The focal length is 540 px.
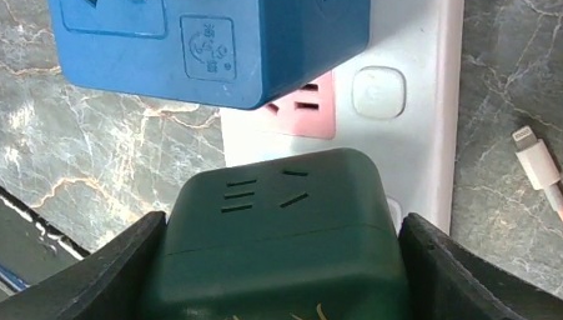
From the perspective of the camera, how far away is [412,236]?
0.130 metres

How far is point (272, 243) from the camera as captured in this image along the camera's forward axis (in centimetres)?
11.3

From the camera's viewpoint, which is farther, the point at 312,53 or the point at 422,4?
the point at 422,4

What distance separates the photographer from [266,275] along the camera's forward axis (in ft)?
0.344

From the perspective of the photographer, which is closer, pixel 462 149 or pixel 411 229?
pixel 411 229

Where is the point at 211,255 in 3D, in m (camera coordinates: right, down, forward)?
(-0.015, 0.020, 0.113)

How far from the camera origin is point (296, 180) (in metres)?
0.133

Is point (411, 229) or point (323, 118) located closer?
point (411, 229)

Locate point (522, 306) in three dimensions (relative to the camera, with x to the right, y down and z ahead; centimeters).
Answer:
(3.8, 2.3, 8.3)

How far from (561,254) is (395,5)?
10.5cm

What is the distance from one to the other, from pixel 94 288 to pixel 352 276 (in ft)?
0.152

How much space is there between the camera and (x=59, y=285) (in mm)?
95

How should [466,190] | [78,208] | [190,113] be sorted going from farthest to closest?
[78,208]
[190,113]
[466,190]

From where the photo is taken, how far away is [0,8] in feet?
0.879

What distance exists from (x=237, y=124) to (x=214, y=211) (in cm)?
6.6

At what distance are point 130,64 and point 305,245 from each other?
55 millimetres

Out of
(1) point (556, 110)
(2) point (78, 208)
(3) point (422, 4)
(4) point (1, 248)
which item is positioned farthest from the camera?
(4) point (1, 248)

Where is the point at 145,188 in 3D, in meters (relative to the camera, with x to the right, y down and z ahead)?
(-0.067, 0.014, 0.268)

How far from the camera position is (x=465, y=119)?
0.181 metres

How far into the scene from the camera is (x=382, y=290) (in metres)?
0.102

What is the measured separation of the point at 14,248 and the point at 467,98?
297 mm

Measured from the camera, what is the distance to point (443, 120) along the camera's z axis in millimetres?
155

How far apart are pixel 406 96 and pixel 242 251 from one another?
73mm
